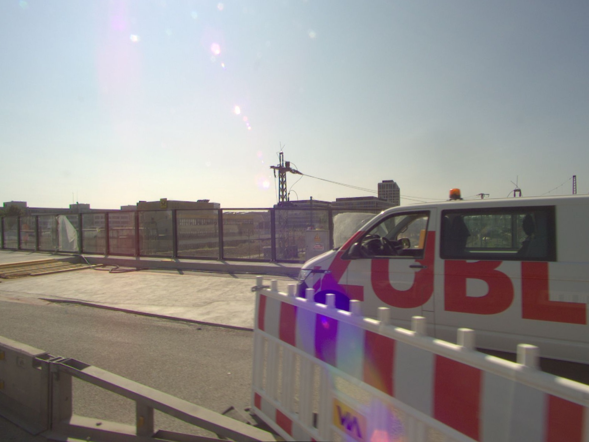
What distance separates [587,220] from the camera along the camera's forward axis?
3.70 metres

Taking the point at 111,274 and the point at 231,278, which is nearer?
the point at 231,278

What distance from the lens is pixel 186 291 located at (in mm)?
9118

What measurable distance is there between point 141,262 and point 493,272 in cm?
1231

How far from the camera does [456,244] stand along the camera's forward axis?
4343 millimetres

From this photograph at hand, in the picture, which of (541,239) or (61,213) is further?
(61,213)

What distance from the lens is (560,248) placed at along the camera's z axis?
3.70 m

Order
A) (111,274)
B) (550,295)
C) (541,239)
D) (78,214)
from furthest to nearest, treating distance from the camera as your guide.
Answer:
(78,214), (111,274), (541,239), (550,295)

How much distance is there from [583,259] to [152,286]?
29.9 feet

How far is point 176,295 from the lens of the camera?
8.53 metres

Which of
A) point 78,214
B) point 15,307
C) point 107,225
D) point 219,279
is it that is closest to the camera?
point 15,307

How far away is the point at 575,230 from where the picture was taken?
3.72 m

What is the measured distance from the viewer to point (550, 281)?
12.2 ft

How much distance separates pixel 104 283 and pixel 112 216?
6.24m

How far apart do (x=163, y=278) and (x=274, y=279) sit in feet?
11.1

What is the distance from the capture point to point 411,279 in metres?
4.45

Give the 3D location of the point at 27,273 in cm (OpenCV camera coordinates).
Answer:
(-891, 166, 1188)

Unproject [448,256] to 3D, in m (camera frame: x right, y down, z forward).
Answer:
(1.81, 0.41, 4.28)

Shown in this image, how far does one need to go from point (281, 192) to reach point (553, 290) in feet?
69.3

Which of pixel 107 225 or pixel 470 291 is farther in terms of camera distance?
pixel 107 225

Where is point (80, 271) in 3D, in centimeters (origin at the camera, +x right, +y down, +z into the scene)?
(-755, 170, 1260)

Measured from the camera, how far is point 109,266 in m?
13.7

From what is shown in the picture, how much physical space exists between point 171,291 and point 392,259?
6.25m
